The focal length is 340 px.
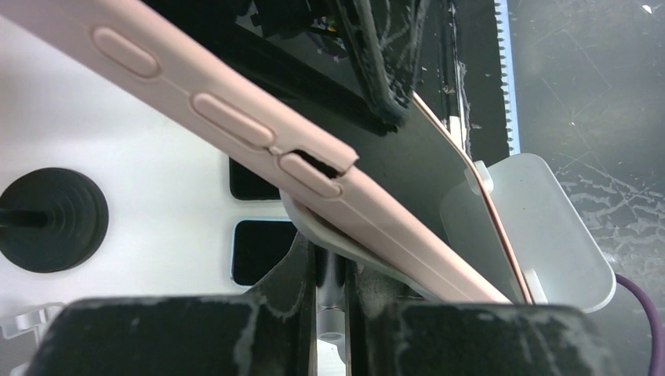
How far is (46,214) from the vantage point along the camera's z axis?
0.35 metres

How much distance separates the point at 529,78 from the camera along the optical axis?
15.45 inches

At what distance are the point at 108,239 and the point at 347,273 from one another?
0.38 m

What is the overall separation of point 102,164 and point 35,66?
13.9 centimetres

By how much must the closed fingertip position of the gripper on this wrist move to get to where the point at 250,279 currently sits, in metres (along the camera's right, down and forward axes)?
(-0.090, 0.077, 0.209)

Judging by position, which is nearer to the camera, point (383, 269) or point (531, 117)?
point (383, 269)

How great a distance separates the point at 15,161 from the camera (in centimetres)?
37.3

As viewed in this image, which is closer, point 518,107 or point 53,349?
point 53,349

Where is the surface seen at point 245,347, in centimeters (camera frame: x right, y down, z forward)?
(-0.8, 1.5, 3.1)

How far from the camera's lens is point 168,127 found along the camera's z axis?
1.245 ft

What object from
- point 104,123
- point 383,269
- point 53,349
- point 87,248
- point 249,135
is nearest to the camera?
point 53,349

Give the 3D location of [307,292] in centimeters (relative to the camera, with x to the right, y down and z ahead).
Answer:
(-0.7, 2.4, 7.7)

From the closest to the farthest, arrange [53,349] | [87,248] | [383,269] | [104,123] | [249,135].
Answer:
[53,349], [249,135], [383,269], [87,248], [104,123]

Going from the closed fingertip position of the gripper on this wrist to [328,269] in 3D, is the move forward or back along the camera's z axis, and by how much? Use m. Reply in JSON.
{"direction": "back", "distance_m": 0.050}

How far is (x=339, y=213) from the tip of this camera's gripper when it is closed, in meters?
0.08

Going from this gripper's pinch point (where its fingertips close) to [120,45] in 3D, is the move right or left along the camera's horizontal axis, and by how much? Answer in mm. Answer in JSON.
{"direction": "left", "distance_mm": 31}

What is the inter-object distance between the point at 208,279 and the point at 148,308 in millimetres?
366

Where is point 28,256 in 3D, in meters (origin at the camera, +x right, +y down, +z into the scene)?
(-0.323, 0.070, 0.351)

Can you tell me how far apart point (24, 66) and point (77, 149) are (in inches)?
4.47

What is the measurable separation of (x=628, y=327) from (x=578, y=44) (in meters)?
0.33

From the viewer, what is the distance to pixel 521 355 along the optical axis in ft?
0.10

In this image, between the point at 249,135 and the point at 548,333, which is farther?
the point at 249,135

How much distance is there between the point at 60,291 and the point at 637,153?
664 mm

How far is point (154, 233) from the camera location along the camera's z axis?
370 millimetres

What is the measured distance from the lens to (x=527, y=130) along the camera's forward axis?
38.7 cm

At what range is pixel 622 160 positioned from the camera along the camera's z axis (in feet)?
1.27

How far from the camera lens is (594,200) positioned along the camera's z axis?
38.2 cm
